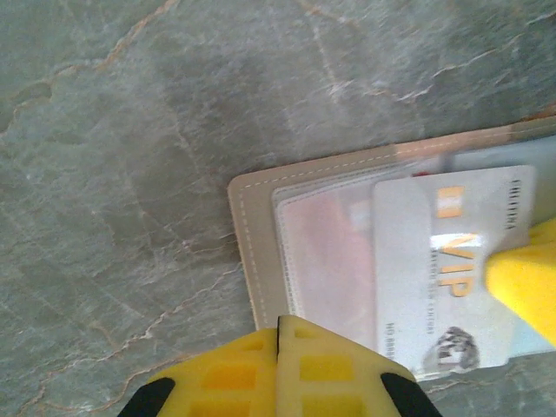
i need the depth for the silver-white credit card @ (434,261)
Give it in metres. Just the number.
0.124
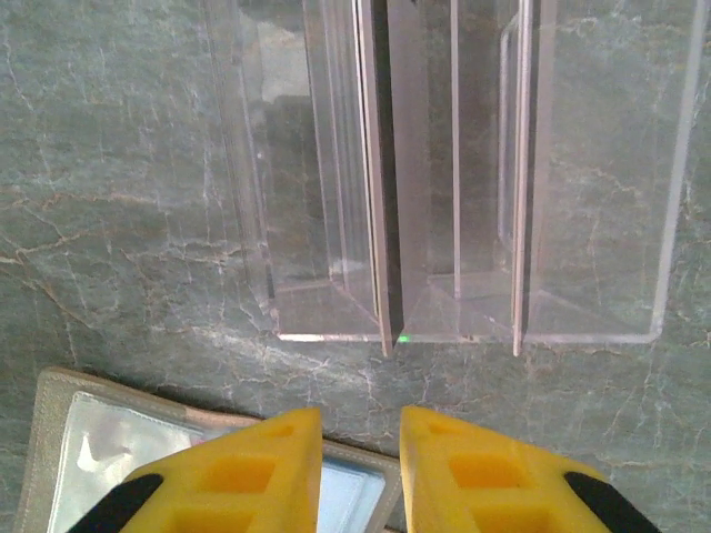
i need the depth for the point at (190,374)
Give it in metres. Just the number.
0.180
